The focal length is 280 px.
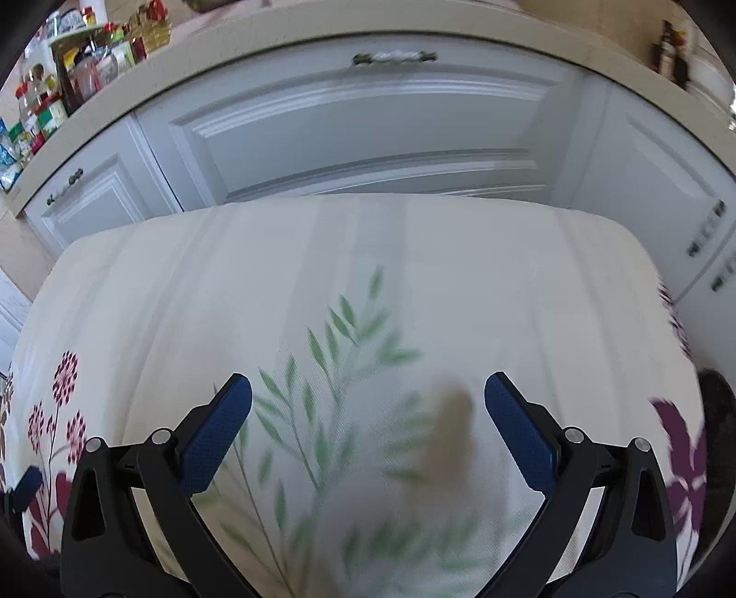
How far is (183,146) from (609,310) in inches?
20.94

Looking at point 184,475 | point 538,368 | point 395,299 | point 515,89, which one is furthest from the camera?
point 515,89

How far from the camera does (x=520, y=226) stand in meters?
0.176

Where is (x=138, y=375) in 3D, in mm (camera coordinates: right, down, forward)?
(-146, 50, 130)

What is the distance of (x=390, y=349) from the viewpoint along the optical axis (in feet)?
0.437

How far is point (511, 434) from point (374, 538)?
69 millimetres

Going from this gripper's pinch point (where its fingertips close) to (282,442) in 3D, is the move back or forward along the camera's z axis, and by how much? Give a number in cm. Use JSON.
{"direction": "back", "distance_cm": 1.9}

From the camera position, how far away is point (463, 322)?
0.453 ft

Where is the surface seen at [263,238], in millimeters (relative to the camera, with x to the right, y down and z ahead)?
(-73, -40, 185)

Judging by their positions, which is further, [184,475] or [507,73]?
[507,73]

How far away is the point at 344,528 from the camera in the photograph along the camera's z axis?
0.087m

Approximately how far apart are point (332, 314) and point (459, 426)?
8.3 cm

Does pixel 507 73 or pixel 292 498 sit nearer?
pixel 292 498

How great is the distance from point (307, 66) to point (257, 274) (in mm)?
313

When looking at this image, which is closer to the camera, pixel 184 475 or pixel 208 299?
pixel 184 475

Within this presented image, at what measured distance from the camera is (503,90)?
34.7 cm

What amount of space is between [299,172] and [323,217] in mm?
285

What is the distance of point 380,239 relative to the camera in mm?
175

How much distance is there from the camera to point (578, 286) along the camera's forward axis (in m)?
0.144

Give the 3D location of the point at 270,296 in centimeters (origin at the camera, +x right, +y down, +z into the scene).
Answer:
(-5.7, 0.0, 15.6)

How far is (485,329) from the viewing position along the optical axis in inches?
5.30

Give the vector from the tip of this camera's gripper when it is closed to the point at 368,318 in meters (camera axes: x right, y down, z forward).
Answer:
(-0.002, -0.025, 0.015)

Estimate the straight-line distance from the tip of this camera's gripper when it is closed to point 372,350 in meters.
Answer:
0.012

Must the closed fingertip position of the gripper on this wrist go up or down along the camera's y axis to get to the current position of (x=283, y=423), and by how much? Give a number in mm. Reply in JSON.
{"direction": "down", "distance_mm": 21}

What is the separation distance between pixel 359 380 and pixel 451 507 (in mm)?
72

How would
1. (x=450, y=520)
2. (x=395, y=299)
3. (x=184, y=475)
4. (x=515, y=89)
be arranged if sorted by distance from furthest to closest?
(x=515, y=89), (x=395, y=299), (x=450, y=520), (x=184, y=475)

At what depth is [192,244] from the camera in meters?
0.192
